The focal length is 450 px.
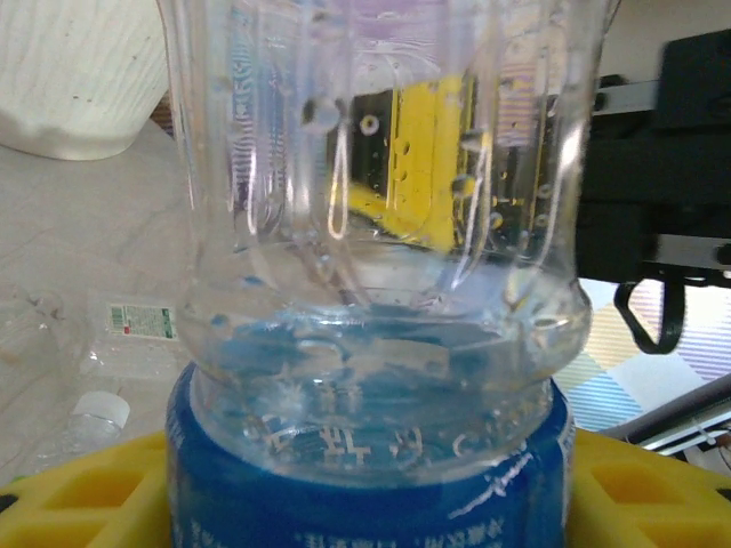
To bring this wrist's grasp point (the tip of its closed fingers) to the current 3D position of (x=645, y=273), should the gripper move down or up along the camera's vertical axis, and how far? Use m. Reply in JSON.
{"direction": "up", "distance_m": 0.036}

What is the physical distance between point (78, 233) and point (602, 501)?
451 mm

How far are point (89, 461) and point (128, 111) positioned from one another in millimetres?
451

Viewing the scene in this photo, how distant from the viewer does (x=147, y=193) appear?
1.612 feet

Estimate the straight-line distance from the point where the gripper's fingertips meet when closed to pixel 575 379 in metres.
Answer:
0.614

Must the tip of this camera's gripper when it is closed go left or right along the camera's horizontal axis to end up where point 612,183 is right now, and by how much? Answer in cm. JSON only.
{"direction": "right", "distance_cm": 7.7}

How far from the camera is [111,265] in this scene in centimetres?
40.7

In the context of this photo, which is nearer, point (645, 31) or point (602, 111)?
point (602, 111)

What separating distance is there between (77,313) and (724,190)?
408 millimetres

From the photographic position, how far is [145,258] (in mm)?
437

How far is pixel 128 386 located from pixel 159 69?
0.948ft

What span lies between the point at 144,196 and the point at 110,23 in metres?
0.177

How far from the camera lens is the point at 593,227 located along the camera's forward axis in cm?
14.1

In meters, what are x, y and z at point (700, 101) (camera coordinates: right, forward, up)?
(0.092, 0.119, 0.047)

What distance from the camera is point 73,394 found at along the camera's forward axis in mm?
322

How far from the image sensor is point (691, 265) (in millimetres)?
131

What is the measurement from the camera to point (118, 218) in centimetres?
44.4

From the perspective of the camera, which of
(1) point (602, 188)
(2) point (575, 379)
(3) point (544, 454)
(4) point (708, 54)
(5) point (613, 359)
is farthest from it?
(2) point (575, 379)

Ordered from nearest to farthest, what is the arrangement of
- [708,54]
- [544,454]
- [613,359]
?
[544,454] → [708,54] → [613,359]

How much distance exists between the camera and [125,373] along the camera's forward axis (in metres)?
0.355

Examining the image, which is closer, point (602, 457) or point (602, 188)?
point (602, 457)

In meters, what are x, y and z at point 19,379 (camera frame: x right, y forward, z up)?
(-0.233, 0.305, -0.072)

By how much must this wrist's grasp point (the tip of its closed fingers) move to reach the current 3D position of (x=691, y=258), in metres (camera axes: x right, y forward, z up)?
(0.097, 0.038, 0.040)

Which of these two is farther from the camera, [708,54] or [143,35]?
[143,35]

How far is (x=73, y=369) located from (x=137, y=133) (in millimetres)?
283

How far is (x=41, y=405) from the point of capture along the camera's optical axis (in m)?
0.304

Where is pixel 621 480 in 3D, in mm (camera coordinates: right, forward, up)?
(42, 71, -33)
